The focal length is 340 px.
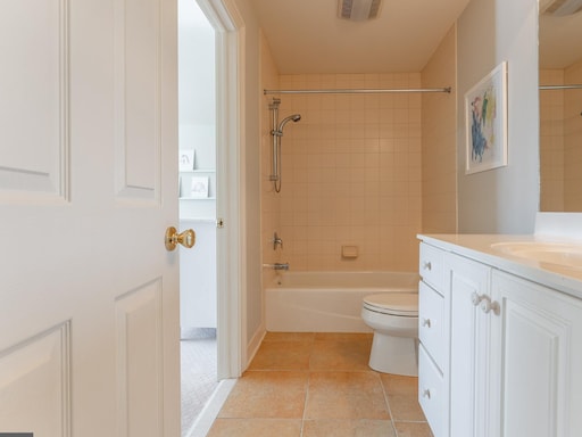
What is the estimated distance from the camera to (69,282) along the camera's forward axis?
538mm

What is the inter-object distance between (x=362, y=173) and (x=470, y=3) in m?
1.66

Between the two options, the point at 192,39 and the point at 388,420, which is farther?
the point at 192,39

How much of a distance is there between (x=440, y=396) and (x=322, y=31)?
250 cm

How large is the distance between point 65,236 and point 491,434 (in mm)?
1042

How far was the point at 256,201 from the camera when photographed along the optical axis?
2.42m

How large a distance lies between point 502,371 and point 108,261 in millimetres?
900

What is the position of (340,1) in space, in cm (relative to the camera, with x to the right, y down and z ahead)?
(33, -140, 215)

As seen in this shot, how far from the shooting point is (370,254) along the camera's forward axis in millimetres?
3399

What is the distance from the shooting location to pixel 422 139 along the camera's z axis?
128 inches

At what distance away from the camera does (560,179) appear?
1.27m

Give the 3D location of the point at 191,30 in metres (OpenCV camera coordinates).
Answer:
(-0.65, -1.26, 2.30)

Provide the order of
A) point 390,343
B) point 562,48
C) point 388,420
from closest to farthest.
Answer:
point 562,48 → point 388,420 → point 390,343

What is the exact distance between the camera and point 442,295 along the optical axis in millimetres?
1179

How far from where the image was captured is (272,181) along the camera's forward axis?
9.81 feet

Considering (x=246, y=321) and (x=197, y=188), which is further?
(x=197, y=188)

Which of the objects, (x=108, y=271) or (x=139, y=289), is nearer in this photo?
(x=108, y=271)

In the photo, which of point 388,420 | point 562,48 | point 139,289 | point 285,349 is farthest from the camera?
point 285,349

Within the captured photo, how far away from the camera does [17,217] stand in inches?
17.5

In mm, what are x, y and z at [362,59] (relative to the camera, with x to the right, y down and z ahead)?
(654, -1440, 3004)

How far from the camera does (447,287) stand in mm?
1133

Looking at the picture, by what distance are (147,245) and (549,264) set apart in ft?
2.91

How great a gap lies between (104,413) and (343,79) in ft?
11.0
